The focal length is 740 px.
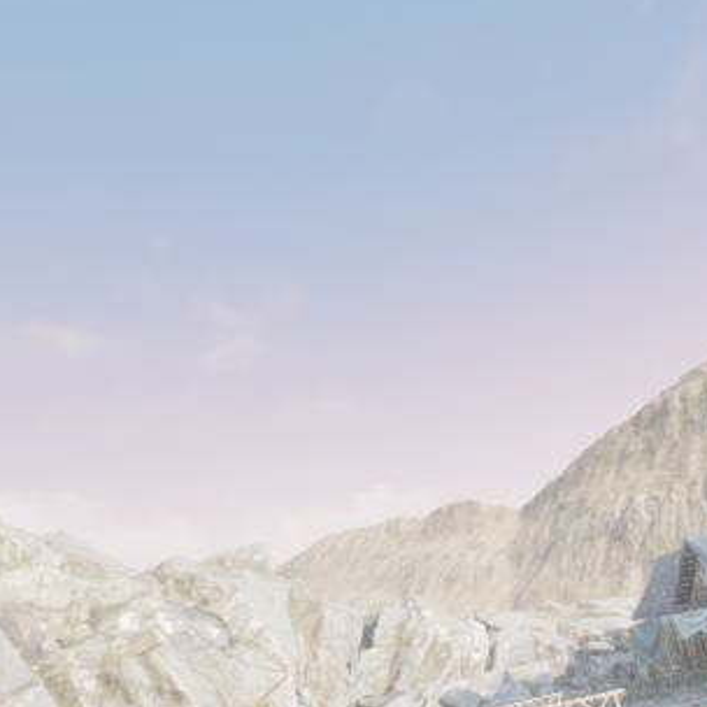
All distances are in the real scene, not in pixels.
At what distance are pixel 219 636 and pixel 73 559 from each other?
8.64 meters

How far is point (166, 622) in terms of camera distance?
36.1 metres

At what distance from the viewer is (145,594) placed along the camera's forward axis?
38.7m

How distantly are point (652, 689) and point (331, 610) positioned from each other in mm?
20606

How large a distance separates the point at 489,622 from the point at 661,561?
62.7 ft

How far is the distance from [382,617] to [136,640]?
14145 millimetres

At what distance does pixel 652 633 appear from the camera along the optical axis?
28.8m

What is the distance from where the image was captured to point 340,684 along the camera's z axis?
3814 cm

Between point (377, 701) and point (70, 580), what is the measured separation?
1565cm

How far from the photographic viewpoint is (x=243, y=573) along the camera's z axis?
42121 millimetres

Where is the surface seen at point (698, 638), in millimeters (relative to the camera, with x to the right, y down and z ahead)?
(15750, 13049, 30322)

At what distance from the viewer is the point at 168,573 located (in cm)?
4146

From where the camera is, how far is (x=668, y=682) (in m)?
31.7

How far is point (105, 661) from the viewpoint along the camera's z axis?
110 feet

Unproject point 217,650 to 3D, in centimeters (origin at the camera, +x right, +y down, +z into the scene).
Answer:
(-642, 1463, 3581)

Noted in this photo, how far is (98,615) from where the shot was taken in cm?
3535

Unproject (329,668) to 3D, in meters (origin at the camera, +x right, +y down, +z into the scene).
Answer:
(-1.23, 17.27, 38.84)
